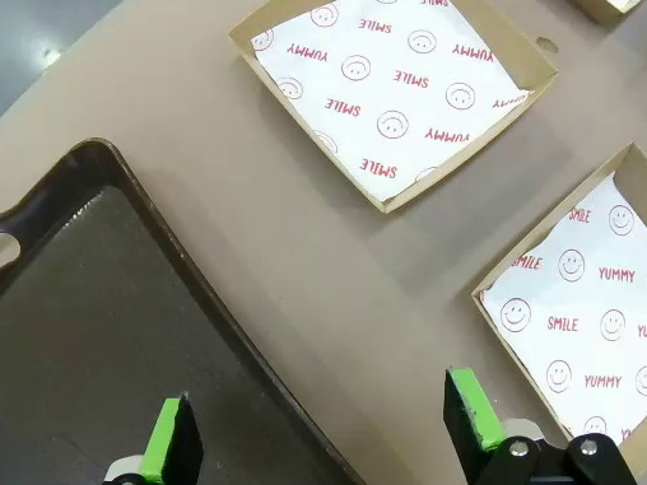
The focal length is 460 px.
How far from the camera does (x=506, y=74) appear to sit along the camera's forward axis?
0.843 feet

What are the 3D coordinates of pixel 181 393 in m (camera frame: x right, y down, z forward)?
(-0.080, 0.086, 0.244)

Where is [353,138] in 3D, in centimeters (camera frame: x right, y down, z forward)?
(1.7, -5.9, 25.7)

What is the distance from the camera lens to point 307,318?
0.247m

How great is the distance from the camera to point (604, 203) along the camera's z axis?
0.786 ft

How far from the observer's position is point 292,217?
257 mm

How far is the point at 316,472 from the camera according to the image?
0.230 metres

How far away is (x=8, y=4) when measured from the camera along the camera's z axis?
1096 millimetres

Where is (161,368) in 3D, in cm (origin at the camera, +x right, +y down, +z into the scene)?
(-9.3, 7.3, 24.7)

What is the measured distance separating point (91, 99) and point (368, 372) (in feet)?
0.851

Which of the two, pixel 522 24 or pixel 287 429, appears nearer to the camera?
pixel 287 429

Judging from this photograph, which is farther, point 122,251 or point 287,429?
point 122,251

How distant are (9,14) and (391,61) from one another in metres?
1.447

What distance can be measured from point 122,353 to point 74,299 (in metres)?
0.049

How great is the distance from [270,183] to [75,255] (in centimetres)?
13.5

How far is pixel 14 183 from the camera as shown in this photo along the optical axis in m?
0.286

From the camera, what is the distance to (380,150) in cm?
25.4

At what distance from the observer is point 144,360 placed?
24.9 centimetres

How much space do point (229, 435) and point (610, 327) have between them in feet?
0.739

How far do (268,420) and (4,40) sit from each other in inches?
56.60
